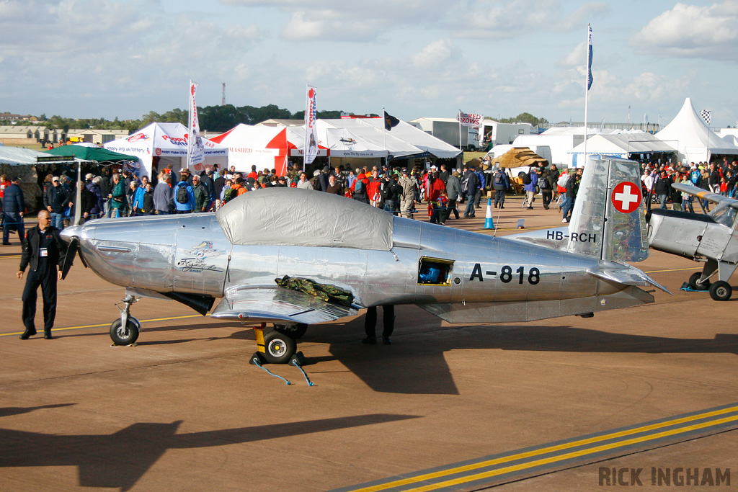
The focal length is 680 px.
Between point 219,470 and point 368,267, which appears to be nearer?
point 219,470

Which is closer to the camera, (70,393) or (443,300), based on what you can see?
(70,393)

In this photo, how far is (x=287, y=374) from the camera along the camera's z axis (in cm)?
864

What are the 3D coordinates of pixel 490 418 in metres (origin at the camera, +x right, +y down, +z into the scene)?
(1.27, 1.81, 7.12)

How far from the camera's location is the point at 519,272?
30.6ft

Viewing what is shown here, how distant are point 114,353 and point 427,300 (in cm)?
435

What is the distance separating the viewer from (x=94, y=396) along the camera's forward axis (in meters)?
7.48

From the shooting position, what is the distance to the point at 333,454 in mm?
6121

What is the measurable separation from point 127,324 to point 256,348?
1856 millimetres

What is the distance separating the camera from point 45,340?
9.84 metres

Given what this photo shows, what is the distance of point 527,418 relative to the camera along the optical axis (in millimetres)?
7168

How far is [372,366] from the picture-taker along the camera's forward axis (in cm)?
909

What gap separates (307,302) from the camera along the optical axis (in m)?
8.45

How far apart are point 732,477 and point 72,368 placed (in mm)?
7333

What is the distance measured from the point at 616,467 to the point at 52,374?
6.44 metres

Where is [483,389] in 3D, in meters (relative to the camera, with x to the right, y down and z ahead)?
(1.37, 1.72, 8.16)

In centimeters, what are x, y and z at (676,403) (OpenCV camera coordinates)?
(346, 177, 766)

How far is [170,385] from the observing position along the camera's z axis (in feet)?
26.3

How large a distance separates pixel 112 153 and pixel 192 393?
23.0m

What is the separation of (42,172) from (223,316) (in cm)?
2328

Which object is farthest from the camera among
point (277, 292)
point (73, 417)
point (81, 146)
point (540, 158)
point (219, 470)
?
point (540, 158)

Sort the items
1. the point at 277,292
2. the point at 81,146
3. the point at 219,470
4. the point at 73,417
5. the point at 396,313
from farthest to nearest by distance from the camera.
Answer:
the point at 81,146
the point at 396,313
the point at 277,292
the point at 73,417
the point at 219,470

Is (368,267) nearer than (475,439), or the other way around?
(475,439)
